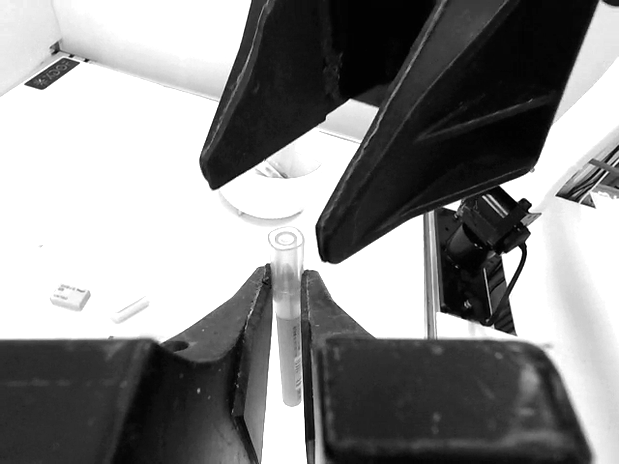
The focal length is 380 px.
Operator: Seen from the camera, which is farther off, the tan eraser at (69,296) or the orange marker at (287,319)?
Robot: The tan eraser
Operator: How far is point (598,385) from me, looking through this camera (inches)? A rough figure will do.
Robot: 19 inches
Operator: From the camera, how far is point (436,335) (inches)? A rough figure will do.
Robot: 19 inches
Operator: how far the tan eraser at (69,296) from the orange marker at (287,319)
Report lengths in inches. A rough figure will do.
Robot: 14 inches
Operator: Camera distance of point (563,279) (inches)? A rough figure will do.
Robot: 24 inches
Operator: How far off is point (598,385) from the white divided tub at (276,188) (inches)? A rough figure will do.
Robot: 19 inches
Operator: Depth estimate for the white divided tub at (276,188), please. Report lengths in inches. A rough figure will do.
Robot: 19 inches
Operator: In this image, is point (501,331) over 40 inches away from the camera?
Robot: No
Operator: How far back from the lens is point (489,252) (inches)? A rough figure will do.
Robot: 21 inches
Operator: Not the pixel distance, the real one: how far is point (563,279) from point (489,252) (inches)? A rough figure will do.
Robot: 7 inches
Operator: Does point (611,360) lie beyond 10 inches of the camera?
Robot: Yes
